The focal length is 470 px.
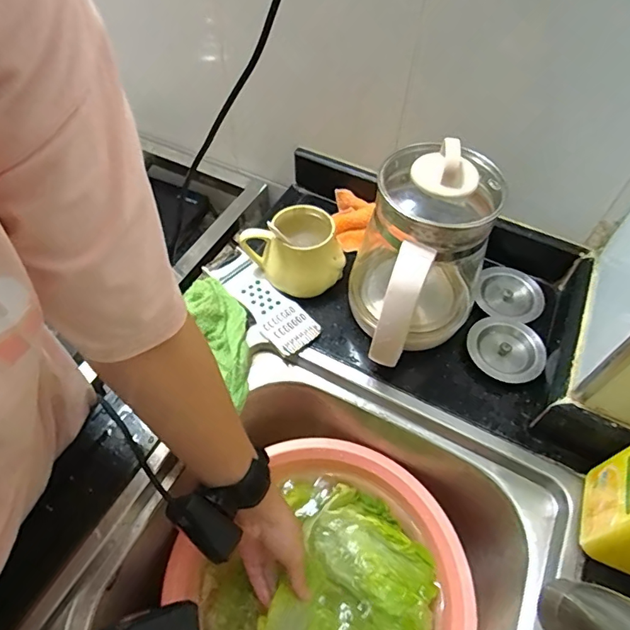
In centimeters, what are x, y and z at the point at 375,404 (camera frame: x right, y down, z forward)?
(6.6, 9.8, 51.5)

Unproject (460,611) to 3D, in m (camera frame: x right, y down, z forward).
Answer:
(0.147, 0.300, 0.478)

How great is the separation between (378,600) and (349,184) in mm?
505

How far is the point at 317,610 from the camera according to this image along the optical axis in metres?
0.496

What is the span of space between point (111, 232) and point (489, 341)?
0.430 metres

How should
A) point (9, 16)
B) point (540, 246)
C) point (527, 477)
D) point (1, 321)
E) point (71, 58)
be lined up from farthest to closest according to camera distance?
point (540, 246)
point (527, 477)
point (1, 321)
point (71, 58)
point (9, 16)

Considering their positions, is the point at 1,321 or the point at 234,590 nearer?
the point at 1,321

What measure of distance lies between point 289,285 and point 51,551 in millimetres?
342

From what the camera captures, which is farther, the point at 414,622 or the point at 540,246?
the point at 540,246

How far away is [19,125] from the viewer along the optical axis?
203 millimetres

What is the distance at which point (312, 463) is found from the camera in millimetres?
573

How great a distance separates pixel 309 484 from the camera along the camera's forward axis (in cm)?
58.3

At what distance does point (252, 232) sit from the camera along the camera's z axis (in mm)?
534

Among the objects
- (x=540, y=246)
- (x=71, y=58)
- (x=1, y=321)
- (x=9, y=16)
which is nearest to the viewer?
(x=9, y=16)

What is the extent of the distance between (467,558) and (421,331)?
24.8 centimetres

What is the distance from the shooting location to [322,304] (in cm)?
56.0

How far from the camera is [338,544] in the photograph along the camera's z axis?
54.0 cm

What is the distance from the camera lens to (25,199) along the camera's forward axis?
223mm

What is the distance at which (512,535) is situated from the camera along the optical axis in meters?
0.488

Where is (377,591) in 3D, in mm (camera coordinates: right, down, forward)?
(68, 299, 511)

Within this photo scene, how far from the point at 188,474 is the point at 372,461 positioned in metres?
0.223

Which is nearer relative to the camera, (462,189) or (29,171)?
(29,171)

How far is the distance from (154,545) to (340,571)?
0.206m
